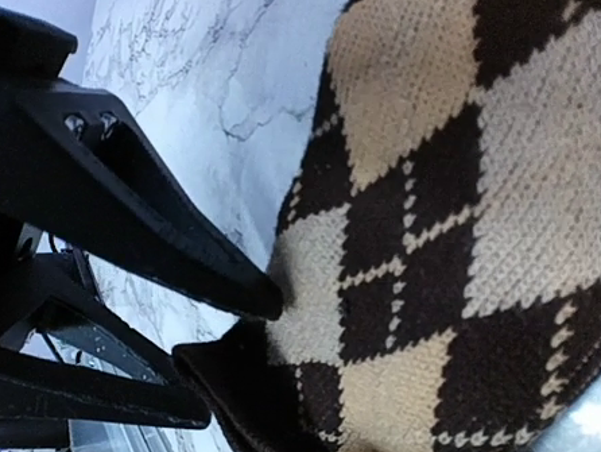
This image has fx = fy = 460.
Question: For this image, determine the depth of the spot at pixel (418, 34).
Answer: approx. 0.071 meters

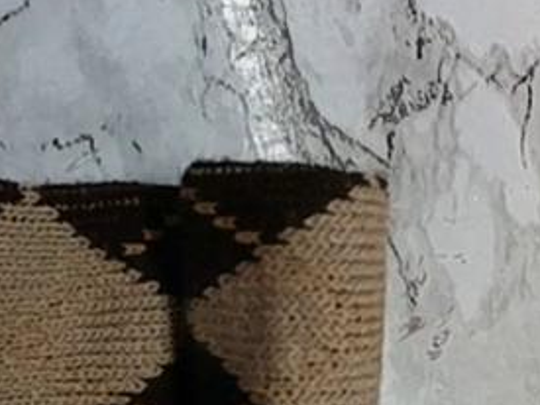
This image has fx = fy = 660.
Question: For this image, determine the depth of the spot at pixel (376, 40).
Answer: approx. 0.110 meters

